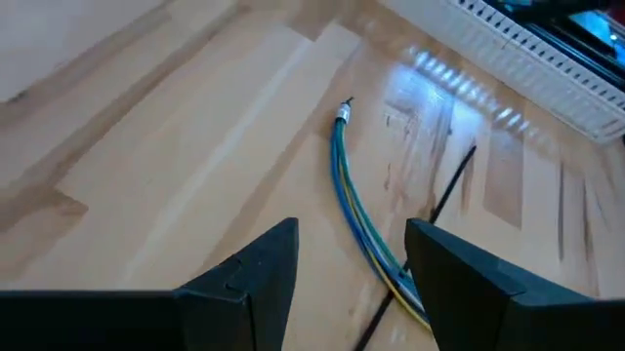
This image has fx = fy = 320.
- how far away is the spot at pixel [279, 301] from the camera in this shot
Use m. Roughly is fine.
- 0.08 metres
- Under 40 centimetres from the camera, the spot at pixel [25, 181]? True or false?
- True
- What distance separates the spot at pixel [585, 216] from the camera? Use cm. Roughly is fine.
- 35 centimetres
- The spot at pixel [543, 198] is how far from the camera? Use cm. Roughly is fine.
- 34 centimetres
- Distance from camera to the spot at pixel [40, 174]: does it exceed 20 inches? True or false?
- False
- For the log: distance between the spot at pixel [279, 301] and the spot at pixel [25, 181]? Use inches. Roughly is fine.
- 8 inches
